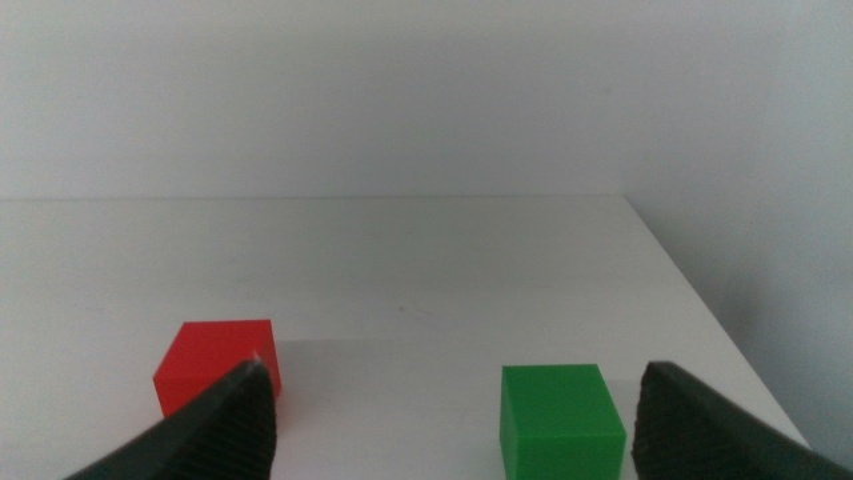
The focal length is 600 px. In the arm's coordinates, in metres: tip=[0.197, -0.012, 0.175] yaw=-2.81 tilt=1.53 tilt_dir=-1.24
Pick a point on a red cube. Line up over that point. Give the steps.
Red cube: pixel (215, 344)
Spot straight below the gripper: below the picture
Gap right in the picture ≈ -0.126 m
Gap up in the picture ≈ 0.191 m
Picture right, in the arm's axes = (cos(yaw), sin(yaw)) = (cos(-2.81), sin(-2.81)) = (-0.946, -0.326)
Picture up, in the arm's axes = (-sin(yaw), cos(yaw)) = (0.326, -0.946)
Move = gap right × picture right + gap up × picture up = -0.126 × (-0.946, -0.326) + 0.191 × (0.326, -0.946) = (0.181, -0.140) m
Target = tip + move = (0.197, -0.012) + (0.181, -0.140) = (0.378, -0.152) m
Length of the move = √(0.181² + (-0.140)²) = 0.229 m
Already lined up (within 0.02 m)? 0.229 ≥ 0.02, so no
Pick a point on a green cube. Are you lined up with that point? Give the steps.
Green cube: pixel (561, 424)
Spot straight below the gripper: below the picture
Gap right in the picture ≈ 0.053 m
Gap up in the picture ≈ 0.124 m
Picture right, in the arm's axes = (cos(yaw), sin(yaw)) = (cos(-2.81), sin(-2.81)) = (-0.946, -0.326)
Picture up, in the arm's axes = (-sin(yaw), cos(yaw)) = (0.326, -0.946)
Move = gap right × picture right + gap up × picture up = 0.053 × (-0.946, -0.326) + 0.124 × (0.326, -0.946) = (-0.010, -0.135) m
Target = tip + move = (0.197, -0.012) + (-0.010, -0.135) = (0.187, -0.147) m
Length of the move = √((-0.010)² + (-0.135)²) = 0.135 m
Lined up (within 0.02 m)? 0.135 ≥ 0.02, so no
